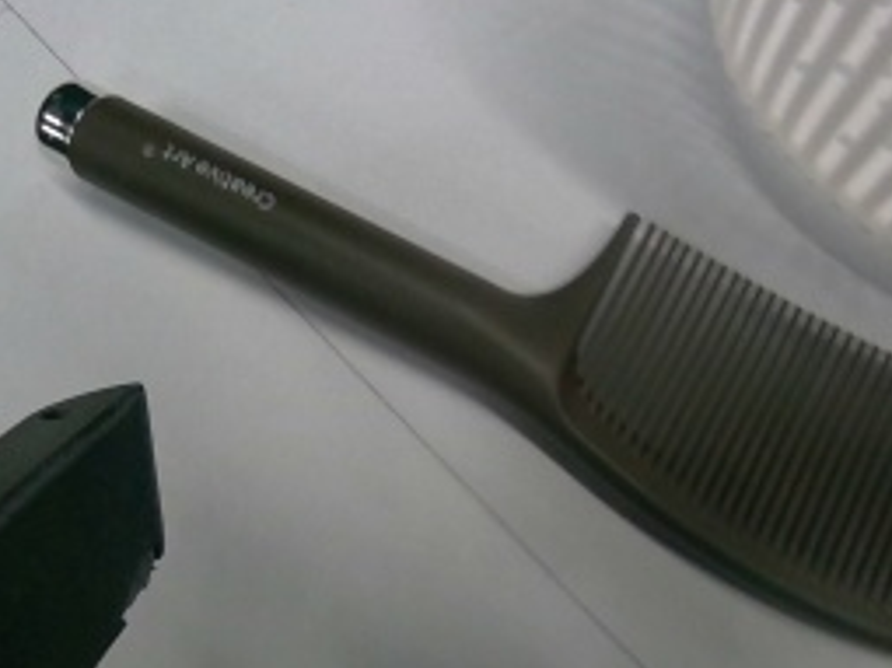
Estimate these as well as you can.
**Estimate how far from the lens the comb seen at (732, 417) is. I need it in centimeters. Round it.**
roughly 14 centimeters

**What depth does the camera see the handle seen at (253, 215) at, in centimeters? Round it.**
roughly 14 centimeters

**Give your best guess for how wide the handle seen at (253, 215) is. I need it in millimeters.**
roughly 16 millimeters

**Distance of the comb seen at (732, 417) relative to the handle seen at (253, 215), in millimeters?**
roughly 96 millimeters

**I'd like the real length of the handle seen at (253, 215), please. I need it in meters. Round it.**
roughly 0.11 meters

